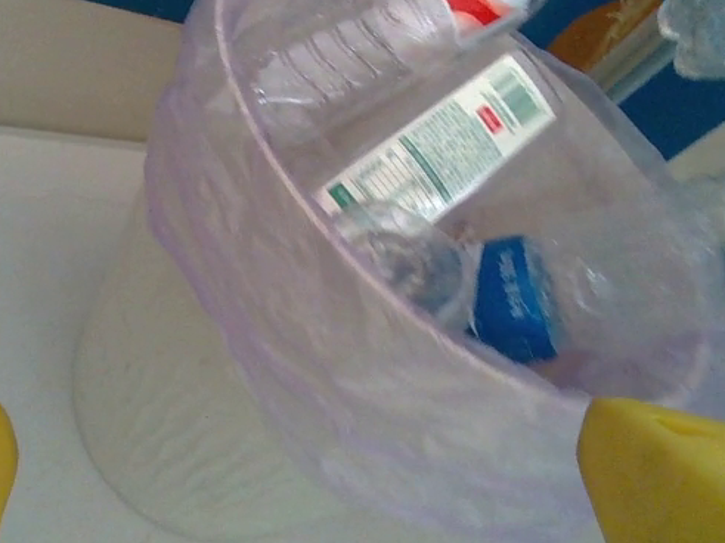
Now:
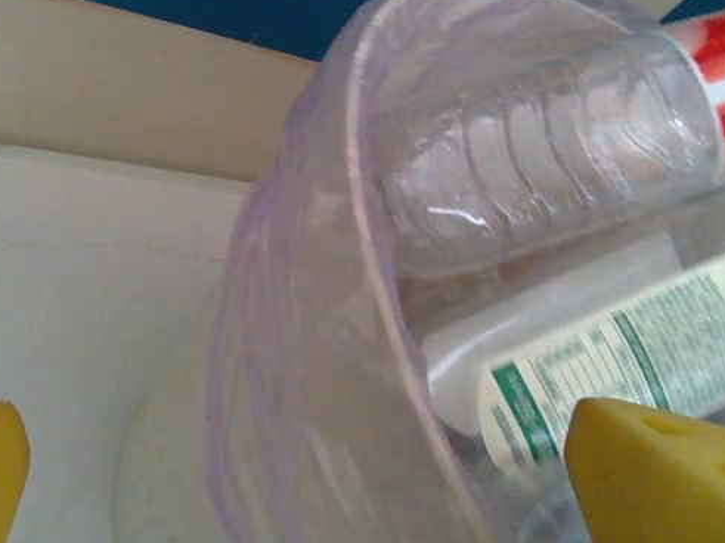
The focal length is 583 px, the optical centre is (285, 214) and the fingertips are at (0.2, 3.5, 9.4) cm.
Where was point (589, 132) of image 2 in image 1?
[372, 32]
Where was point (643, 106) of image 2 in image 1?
[401, 8]
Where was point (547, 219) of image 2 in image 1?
[352, 91]
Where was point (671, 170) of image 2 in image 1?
[426, 44]
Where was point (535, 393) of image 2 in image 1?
[356, 197]
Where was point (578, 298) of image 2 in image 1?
[377, 137]
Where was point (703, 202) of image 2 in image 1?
[453, 64]
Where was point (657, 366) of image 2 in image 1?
[432, 164]
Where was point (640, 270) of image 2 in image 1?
[414, 110]
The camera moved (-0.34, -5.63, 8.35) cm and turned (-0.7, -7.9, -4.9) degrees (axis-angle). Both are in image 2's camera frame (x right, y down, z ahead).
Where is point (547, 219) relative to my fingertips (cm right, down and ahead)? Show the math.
Same point in image 1: (352, 91)
Lens distortion: small
With the camera's turn undone = (352, 91) rotated by (0.7, 7.9, 4.9) degrees = (447, 90)
Shift in y = 90 - 219 = -129 px
Pixels from centre = 90 - 214 = -124 px
Depth = (focal length * move down - pixels from centre * move ahead) / shift = (583 * (-5.63) - (-124) * 8.35) / (-129) = (-3282.29 - (-1035.4)) / (-129) = -2246.89 / (-129) = 17.4 cm
Right of the camera = (x - centre x) * depth / focal length = (547 - 285) * 17.4 / 583 = 7.8 cm
Down from the camera = (y - centre y) * depth / focal length = (219 - 214) * 17.4 / 583 = 0.1 cm
Offset = (right, down, depth) - fingertips = (7.8, 0.1, 17.4) - (0.2, 3.5, 9.4) = (7.6, -3.4, 8.0) cm
Between the fingers? no
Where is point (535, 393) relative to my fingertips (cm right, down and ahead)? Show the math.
Same point in image 1: (356, 197)
Lens distortion: small
With the camera's turn undone = (356, 197) rotated by (0.7, 7.9, 4.9) degrees = (441, 199)
Shift in y = 199 - 393 = -194 px
Pixels from centre = 199 - 214 = -15 px
Depth = (focal length * move down - pixels from centre * move ahead) / shift = (583 * (-5.63) - (-15) * 8.35) / (-194) = (-3282.29 - (-125.25)) / (-194) = -3157.04 / (-194) = 16.3 cm
Right of the camera = (x - centre x) * depth / focal length = (535 - 285) * 16.3 / 583 = 7.0 cm
Down from the camera = (y - centre y) * depth / focal length = (393 - 214) * 16.3 / 583 = 5.0 cm
Offset = (right, down, depth) - fingertips = (7.0, 5.0, 16.3) - (0.2, 3.5, 9.4) = (6.8, 1.5, 6.9) cm
Between the fingers? no
